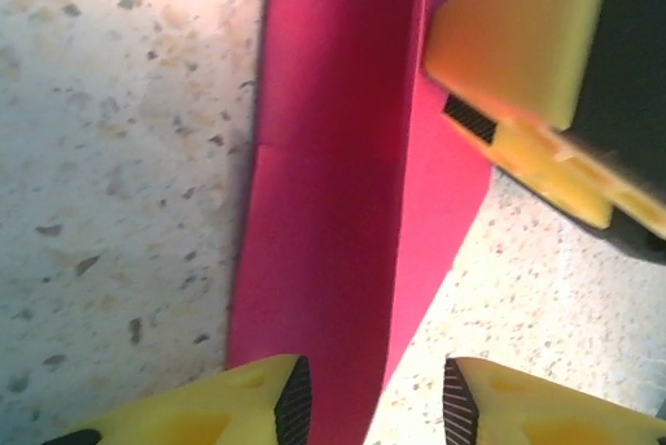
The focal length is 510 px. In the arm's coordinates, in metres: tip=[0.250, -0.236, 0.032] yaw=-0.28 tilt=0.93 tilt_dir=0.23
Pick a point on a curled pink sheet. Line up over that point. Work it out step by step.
Curled pink sheet: at (368, 188)
Going straight down, the gripper lands at: (302, 350)
Offset right in the image ≈ 0.017 m
Offset up in the image ≈ 0.034 m
Image right, in the arm's axes = (cos(yaw), sin(yaw)) = (cos(-0.28), sin(-0.28)) = (0.961, -0.276)
Image up, in the arm's axes = (-sin(yaw), cos(yaw)) = (0.276, 0.961)
Move = offset right * image right + offset up * image up = 0.017 * (0.961, -0.276) + 0.034 * (0.276, 0.961) = (0.026, 0.028) m
New position = tip + move = (0.250, -0.236) + (0.026, 0.028) = (0.276, -0.208) m
Length of the move = sqrt(0.026^2 + 0.028^2) = 0.038 m
Lined up before the move (within 0.02 m)? 0.038 >= 0.02, so no
